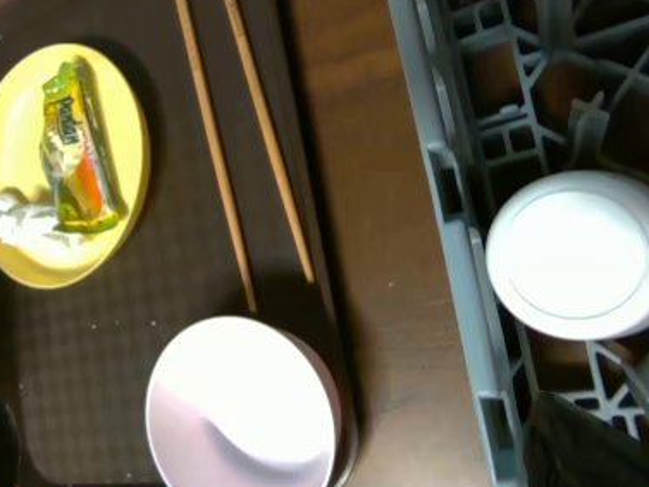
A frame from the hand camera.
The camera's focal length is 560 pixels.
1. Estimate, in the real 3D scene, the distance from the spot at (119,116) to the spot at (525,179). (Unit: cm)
roughly 27.3 cm
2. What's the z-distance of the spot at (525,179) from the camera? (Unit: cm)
roughly 29.0 cm
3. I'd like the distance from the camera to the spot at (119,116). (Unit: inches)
roughly 15.3 in
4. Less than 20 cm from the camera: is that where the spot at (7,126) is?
no
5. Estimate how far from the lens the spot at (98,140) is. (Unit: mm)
roughly 394 mm
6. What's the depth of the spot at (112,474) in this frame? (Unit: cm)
roughly 39.0 cm
